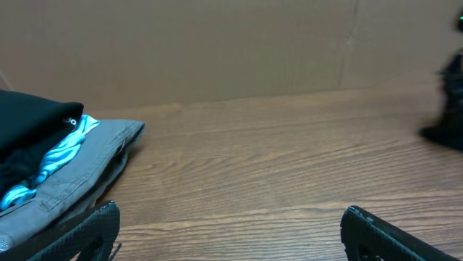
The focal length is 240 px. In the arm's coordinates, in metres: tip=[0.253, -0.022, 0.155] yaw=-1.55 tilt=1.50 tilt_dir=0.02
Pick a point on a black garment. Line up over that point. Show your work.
Black garment: pixel (34, 129)
Spot straight below the gripper: below the picture
Error right in the picture ≈ -0.244 m
Error up in the picture ≈ 0.180 m
Picture right, in the arm's axes = (cos(yaw), sin(yaw)) = (cos(-1.55), sin(-1.55)) = (0.021, -1.000)
Picture up, in the arm's axes = (-sin(yaw), cos(yaw)) = (1.000, 0.021)
Move = error right × picture right + error up × picture up = -0.244 × (0.021, -1.000) + 0.180 × (1.000, 0.021) = (0.175, 0.248) m
Goal = tip + move = (0.253, -0.022) + (0.175, 0.248) = (0.428, 0.226) m
Length of the move = √(0.175² + 0.248²) = 0.304 m
Lined up before moving (within 0.02 m)? 0.304 ≥ 0.02, so no
